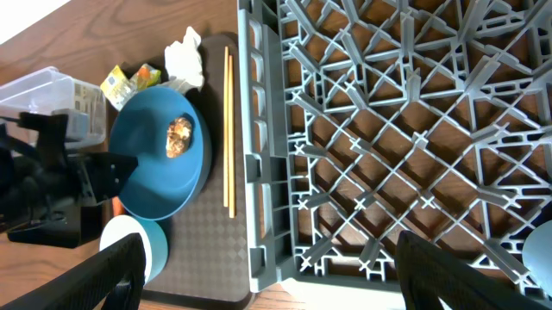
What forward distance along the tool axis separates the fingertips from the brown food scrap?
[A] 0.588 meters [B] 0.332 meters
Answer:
B
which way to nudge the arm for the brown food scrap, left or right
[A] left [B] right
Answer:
A
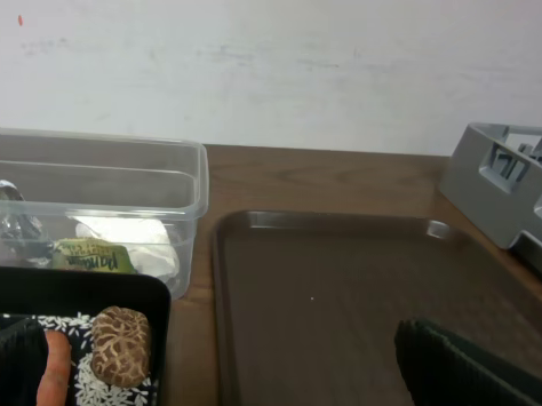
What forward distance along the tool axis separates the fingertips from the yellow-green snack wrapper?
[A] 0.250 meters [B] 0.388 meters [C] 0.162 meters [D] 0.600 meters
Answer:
C
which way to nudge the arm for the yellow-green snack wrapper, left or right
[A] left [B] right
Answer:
A
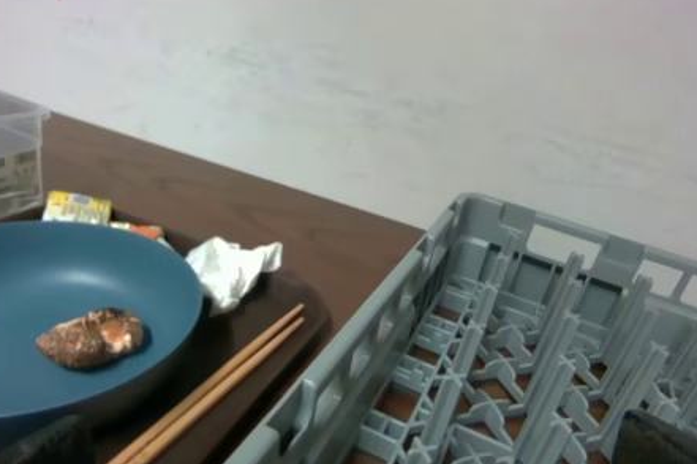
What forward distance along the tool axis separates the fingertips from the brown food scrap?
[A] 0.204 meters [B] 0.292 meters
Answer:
A
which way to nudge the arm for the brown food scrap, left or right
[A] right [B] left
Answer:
B
